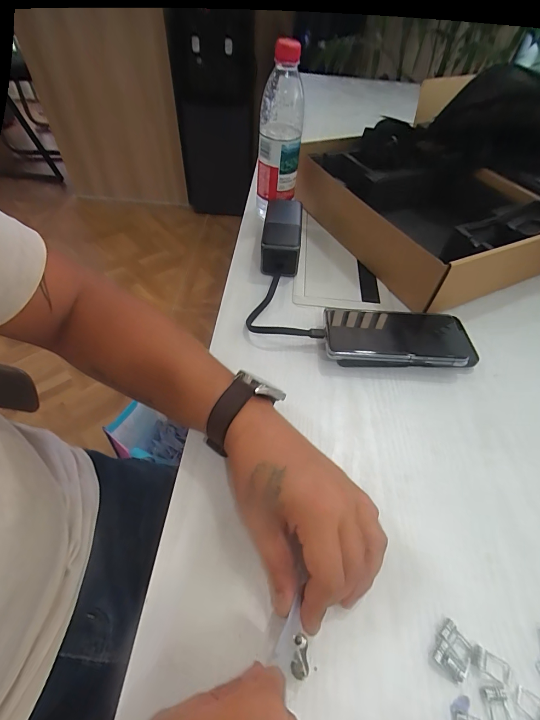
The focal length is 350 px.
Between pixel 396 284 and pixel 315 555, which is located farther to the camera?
pixel 396 284

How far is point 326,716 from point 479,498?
0.676 ft

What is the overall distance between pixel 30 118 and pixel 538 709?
9.966 ft

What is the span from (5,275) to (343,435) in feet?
1.04

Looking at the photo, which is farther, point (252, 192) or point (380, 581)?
point (252, 192)

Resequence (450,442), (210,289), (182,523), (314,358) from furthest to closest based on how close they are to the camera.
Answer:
1. (210,289)
2. (314,358)
3. (450,442)
4. (182,523)

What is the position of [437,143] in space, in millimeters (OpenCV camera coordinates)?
(277, -357, 585)

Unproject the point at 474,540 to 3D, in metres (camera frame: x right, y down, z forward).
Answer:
(0.172, 0.151, 0.298)

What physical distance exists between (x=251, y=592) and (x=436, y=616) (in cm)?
13.7

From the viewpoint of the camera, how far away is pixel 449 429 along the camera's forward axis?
361mm

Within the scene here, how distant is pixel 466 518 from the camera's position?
309 millimetres

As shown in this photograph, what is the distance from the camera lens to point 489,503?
0.32 m

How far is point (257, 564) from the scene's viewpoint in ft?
0.92

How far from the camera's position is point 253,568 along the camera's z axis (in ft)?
0.91

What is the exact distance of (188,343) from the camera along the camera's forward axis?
32.0 cm

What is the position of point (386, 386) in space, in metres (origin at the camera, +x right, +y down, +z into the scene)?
(0.129, 0.029, 0.391)

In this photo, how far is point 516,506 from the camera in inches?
12.47

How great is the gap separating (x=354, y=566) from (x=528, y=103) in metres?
0.74

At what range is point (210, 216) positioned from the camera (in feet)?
5.66

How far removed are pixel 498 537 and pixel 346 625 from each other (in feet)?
0.49

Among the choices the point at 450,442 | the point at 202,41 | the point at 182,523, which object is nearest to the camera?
the point at 182,523

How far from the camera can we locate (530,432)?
36.8 cm

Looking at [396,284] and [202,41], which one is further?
[202,41]
